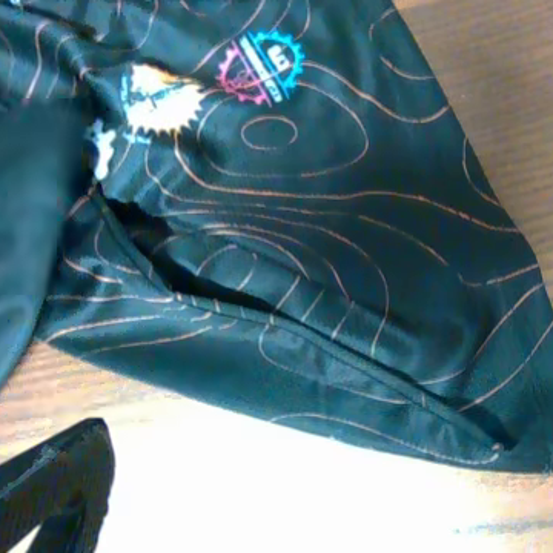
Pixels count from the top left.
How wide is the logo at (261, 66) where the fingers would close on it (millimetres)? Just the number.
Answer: 36
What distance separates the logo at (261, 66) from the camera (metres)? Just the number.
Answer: 0.230
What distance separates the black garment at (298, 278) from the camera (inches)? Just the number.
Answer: 8.5
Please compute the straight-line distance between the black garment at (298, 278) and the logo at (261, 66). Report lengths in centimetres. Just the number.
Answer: 10.1
